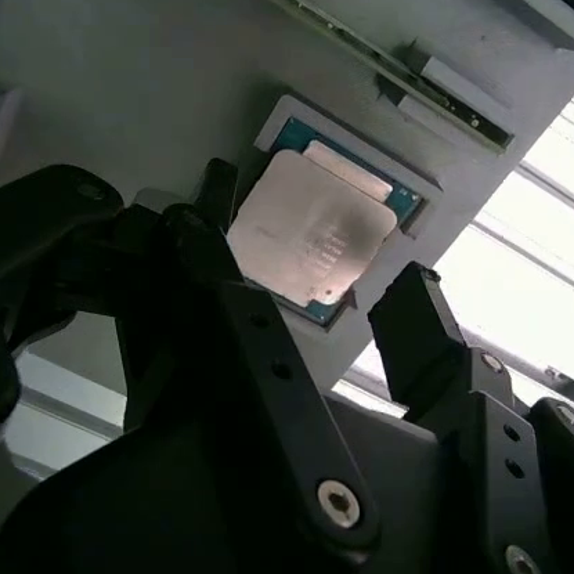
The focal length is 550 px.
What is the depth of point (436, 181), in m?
0.171
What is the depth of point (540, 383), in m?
0.219
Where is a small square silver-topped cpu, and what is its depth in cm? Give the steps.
Location: (307, 233)
Edge pixels: (251, 191), (366, 268)
Apparent span = sqrt((366 - 251)**2 + (268 - 191)**2) = 138 px
True span ~ 4.3 cm
Distance = focal length * true span / apparent span = 550 * 4.3 / 138 = 17.1 cm
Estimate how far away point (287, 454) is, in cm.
6.3
